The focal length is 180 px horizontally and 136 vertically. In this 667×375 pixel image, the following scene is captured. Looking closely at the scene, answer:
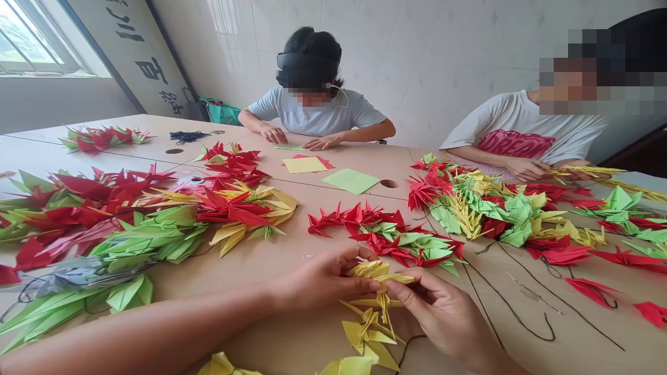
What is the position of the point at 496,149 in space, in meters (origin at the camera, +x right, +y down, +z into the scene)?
(0.705, -0.218, 0.865)

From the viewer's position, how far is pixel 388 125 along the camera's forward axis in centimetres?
79.2

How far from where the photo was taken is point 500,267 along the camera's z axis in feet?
1.057

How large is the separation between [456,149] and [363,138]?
447 millimetres

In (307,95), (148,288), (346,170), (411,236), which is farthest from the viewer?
(307,95)

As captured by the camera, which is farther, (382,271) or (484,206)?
(484,206)

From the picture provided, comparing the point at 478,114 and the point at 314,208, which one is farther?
the point at 478,114

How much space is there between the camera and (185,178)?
44.7 cm

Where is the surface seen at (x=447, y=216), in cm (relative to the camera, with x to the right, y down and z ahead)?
(24.0, 8.2, 40.2)

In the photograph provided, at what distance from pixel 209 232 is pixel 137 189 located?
234mm

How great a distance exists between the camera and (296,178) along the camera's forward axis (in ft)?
1.663

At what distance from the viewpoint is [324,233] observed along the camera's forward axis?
32.6cm

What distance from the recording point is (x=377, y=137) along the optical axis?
0.792 meters

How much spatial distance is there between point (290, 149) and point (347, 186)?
0.316 metres

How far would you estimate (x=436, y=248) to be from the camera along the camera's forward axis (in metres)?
0.311

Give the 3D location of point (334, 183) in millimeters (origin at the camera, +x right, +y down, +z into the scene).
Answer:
(0, -13, 503)

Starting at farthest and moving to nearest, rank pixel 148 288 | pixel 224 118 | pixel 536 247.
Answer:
pixel 224 118, pixel 536 247, pixel 148 288

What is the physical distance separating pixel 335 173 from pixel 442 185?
1.009ft

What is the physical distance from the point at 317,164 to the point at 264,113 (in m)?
0.493

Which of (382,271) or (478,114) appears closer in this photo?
(382,271)

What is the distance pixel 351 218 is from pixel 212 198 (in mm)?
257

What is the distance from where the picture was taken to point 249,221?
0.958 ft

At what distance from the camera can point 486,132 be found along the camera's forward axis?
85.1 cm
